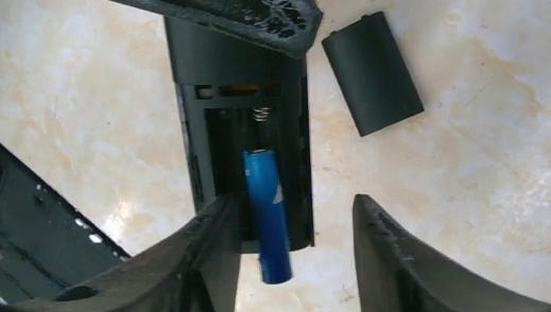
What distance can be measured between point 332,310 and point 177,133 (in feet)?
0.52

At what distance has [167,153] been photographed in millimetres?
325

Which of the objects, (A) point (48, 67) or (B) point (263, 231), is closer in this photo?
(B) point (263, 231)

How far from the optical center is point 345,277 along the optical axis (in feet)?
0.97

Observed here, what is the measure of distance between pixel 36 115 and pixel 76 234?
97 millimetres

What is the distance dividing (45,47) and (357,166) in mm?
246

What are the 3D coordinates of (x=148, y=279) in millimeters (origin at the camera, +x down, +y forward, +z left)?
(21, 82, 22)

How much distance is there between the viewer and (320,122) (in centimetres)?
28.0

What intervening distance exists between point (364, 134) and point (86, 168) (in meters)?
0.22

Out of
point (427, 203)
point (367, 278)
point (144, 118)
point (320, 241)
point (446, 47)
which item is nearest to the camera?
point (367, 278)

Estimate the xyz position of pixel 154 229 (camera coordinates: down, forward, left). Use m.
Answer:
(0.053, 0.343, 0.087)

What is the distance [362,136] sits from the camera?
262 millimetres

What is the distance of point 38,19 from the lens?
13.49 inches

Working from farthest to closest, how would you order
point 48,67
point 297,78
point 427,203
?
point 48,67
point 427,203
point 297,78

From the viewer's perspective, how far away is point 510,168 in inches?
9.65

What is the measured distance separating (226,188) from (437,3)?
16.9 centimetres

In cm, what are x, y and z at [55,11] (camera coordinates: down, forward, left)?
(-10.5, 33.6, 15.8)

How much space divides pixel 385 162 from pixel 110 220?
213mm

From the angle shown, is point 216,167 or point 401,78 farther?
point 401,78

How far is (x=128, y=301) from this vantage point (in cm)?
6.7

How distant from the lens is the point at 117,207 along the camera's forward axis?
35.2cm

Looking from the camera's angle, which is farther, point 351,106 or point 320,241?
point 320,241

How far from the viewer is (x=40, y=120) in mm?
362
